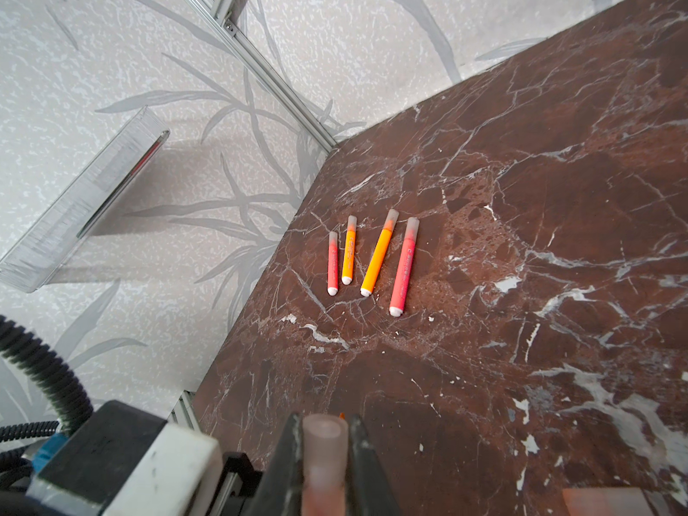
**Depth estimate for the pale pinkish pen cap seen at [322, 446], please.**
7.6 centimeters.

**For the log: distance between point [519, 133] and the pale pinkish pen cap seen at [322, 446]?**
41.5 centimeters.

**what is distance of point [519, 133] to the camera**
37.5 centimeters.

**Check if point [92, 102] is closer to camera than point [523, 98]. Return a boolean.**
False

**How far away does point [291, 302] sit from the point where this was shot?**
53.1 centimeters.

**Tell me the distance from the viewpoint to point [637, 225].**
24.2 centimeters.

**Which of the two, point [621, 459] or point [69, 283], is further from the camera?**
Point [69, 283].

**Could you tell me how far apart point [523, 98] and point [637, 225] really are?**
23.5 centimeters.

